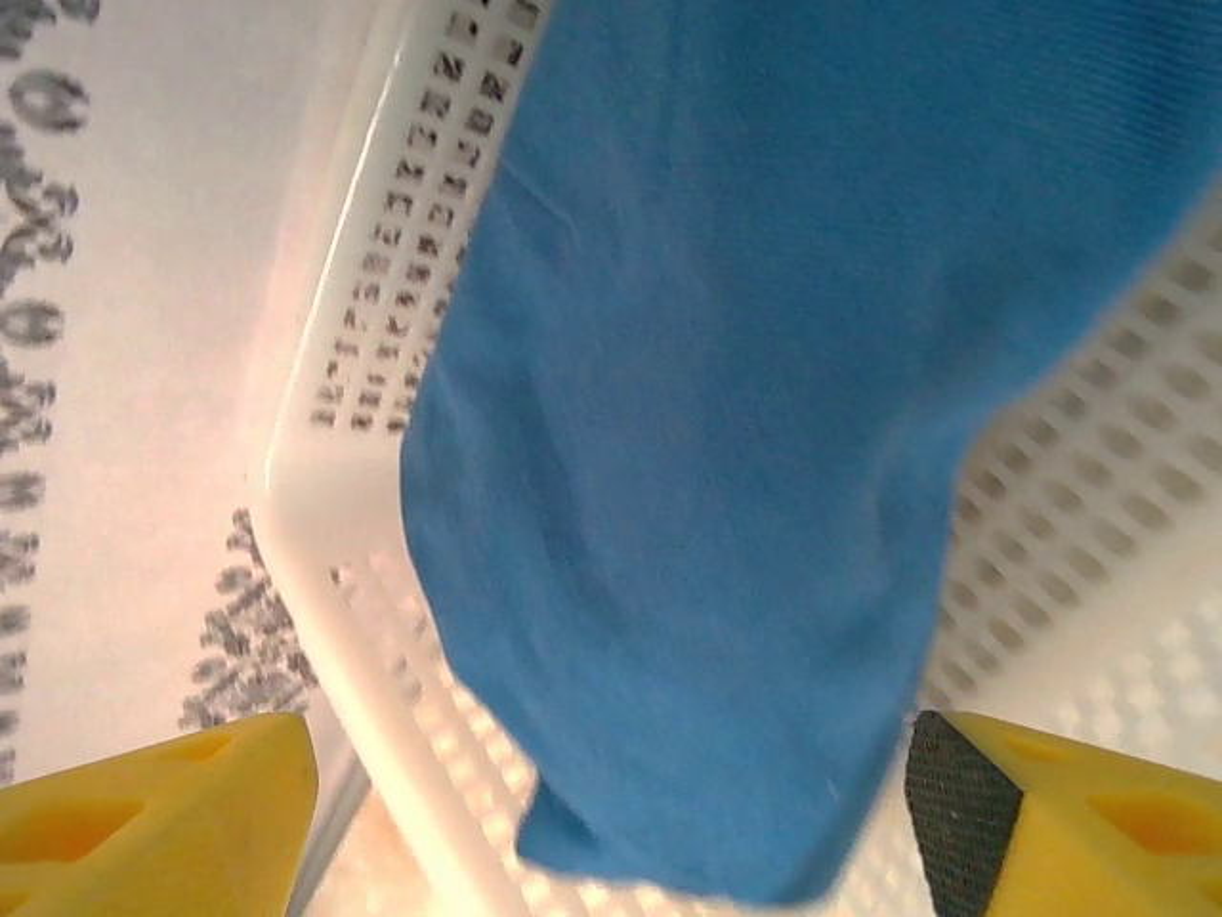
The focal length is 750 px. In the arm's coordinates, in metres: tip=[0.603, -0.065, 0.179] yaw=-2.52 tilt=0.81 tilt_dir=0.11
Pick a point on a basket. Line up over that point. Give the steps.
Basket: pixel (1079, 631)
Spot straight below the gripper: (862, 622)
Gap right in the image: about 0.022 m
Gap up in the image: about -0.019 m
Image right, in the arm's axes = (cos(yaw), sin(yaw)) = (cos(-2.52), sin(-2.52)) = (-0.813, -0.582)
Image up, in the arm's axes = (-sin(yaw), cos(yaw)) = (0.582, -0.813)
Move = gap right * image right + gap up * image up = 0.022 * (-0.813, -0.582) + (-0.019) * (0.582, -0.813) = (-0.029, 0.003) m
Goal = tip + move = (0.603, -0.065) + (-0.029, 0.003) = (0.574, -0.062) m
Distance to move = sqrt((-0.029)^2 + 0.003^2) = 0.029 m
Lined up before the move (within 0.02 m)? 0.029 >= 0.02, so no
